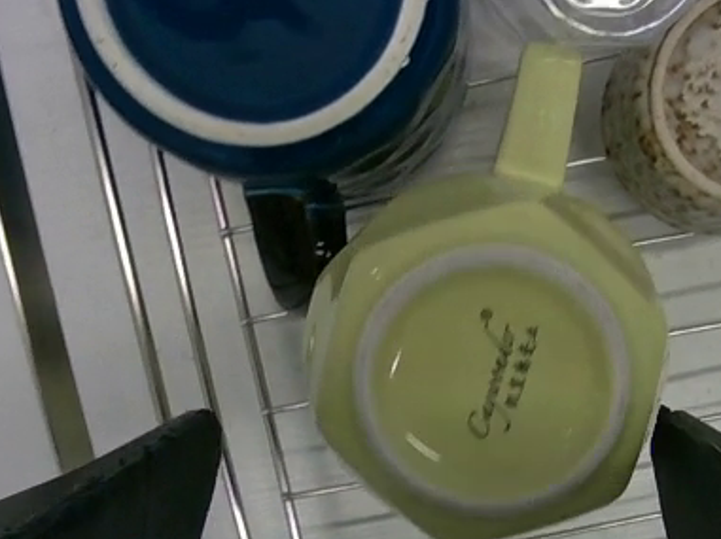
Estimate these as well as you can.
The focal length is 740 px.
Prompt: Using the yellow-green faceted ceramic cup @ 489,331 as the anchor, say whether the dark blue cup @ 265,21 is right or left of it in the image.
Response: Left

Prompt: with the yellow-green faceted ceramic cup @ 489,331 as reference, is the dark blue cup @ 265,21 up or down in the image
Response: Up

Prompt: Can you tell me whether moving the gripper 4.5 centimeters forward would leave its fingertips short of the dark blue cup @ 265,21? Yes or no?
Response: Yes

